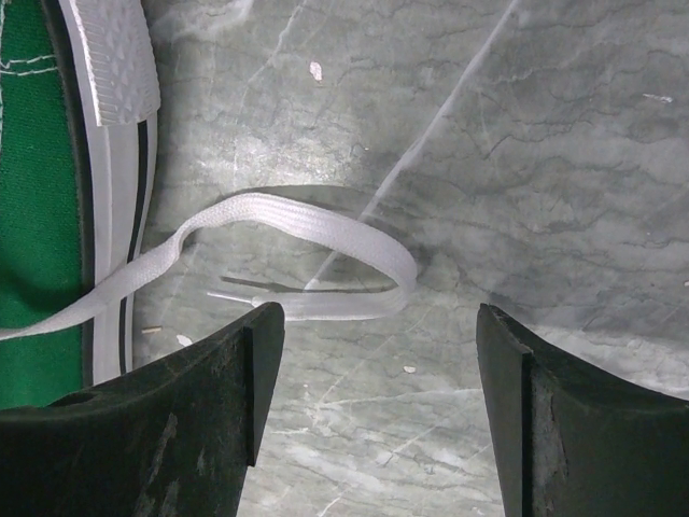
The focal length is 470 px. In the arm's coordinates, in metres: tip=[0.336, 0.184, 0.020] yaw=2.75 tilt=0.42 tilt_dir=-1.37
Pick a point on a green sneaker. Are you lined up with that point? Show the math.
Green sneaker: pixel (47, 94)
Where the gripper would land: (388, 294)
Gap right in the image ~ -0.074 m
Gap up in the image ~ 0.069 m
Image right, in the arm's axes = (cos(yaw), sin(yaw)) = (cos(2.75), sin(2.75)) = (-0.924, 0.382)
Image up, in the arm's axes = (-sin(yaw), cos(yaw)) = (-0.382, -0.924)
Move = gap right * image right + gap up * image up = -0.074 * (-0.924, 0.382) + 0.069 * (-0.382, -0.924) = (0.042, -0.092) m
New position = tip + move = (0.336, 0.184) + (0.042, -0.092) = (0.378, 0.092) m
Length of the move = sqrt(0.042**2 + (-0.092)**2) = 0.101 m
Lined up (within 0.02 m)? 0.101 >= 0.02, so no
